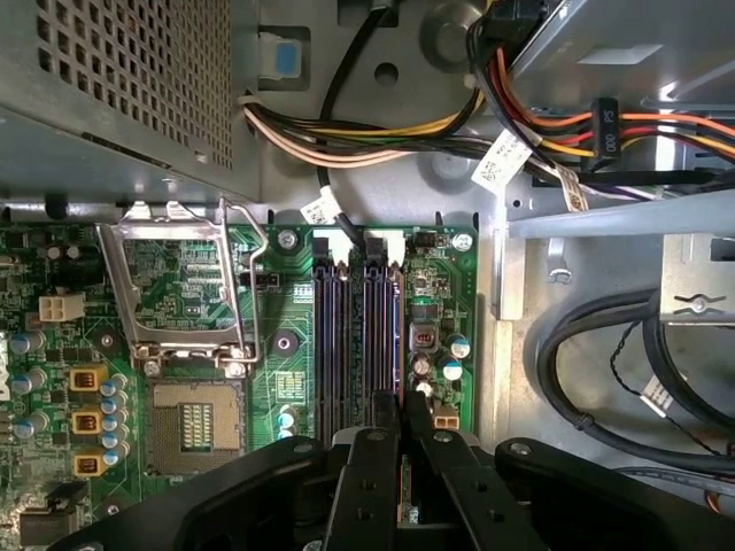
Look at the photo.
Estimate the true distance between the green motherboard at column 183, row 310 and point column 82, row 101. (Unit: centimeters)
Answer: about 12.9 cm
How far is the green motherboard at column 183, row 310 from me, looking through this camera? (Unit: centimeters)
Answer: about 18.9 cm
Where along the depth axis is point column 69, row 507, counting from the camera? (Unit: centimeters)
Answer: about 19.6 cm
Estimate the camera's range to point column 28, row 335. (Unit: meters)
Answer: about 0.184 m
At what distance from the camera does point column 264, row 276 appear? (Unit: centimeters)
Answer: about 18.6 cm
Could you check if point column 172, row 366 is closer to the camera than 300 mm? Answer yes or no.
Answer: yes
